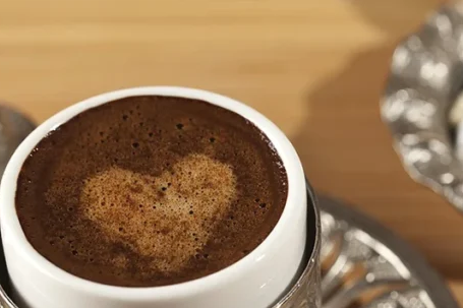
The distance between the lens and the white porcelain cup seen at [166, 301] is 26.0 cm.
